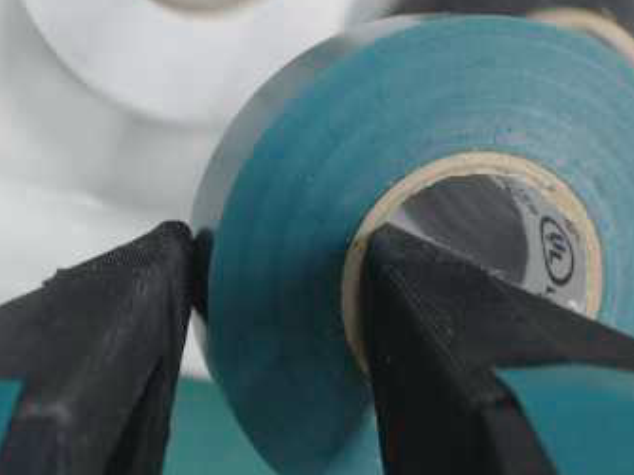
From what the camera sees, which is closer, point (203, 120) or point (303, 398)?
point (303, 398)

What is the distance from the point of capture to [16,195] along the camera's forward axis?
239 mm

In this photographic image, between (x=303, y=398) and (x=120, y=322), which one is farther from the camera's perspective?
(x=303, y=398)

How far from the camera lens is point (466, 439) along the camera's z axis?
0.088 m

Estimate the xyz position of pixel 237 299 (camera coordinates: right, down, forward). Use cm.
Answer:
(-0.9, 0.7, 13.6)

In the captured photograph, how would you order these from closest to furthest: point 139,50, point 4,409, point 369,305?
point 4,409, point 369,305, point 139,50

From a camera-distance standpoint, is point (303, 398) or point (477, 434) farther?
point (303, 398)

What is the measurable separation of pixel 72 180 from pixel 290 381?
0.116 m

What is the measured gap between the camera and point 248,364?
0.138m

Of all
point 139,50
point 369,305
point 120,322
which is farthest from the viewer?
point 139,50

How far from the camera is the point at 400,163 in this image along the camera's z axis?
0.137m

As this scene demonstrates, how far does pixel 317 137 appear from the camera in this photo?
135 millimetres

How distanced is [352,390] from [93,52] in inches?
4.31

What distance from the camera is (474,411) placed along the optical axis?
0.280ft

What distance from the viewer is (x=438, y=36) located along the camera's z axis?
0.443 feet

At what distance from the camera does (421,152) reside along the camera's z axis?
0.451 ft

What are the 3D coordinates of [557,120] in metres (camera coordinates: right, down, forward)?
(0.027, -0.013, 0.140)

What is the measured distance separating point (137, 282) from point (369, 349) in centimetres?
3.0

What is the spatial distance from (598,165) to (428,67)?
0.93 inches

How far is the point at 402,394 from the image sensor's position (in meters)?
0.116

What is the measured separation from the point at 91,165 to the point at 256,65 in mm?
41

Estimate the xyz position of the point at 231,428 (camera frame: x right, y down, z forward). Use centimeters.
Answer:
(-1.7, 3.9, 24.6)
